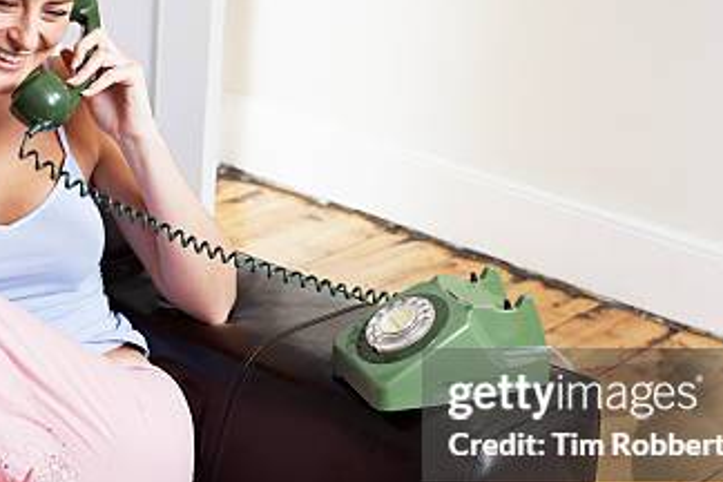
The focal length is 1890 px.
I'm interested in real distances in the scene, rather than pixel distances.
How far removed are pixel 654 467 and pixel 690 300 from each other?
1.88 feet

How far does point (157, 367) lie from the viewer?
2.06 metres

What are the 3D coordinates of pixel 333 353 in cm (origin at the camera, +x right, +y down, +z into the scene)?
(-3, 12, 199)

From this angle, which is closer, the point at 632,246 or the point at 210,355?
the point at 210,355

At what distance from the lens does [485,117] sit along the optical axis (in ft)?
12.6

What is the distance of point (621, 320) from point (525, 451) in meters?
1.76

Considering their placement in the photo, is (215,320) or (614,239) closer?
(215,320)

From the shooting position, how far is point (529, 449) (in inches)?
74.7

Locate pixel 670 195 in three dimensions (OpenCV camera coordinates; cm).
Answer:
(58, -9, 360)

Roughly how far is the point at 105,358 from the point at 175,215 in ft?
0.59

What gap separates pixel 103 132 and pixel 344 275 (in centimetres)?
170

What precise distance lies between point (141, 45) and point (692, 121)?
1.02 meters

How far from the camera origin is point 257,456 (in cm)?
199

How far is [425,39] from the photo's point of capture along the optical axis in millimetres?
3897

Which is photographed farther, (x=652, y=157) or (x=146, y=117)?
(x=652, y=157)

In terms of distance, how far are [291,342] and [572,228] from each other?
5.85ft

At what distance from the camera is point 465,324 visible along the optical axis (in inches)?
76.5

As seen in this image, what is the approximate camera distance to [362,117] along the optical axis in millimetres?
4061

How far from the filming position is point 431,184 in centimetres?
394

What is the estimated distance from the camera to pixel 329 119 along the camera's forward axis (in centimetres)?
412

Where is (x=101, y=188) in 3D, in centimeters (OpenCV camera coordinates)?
(-29, -6, 211)
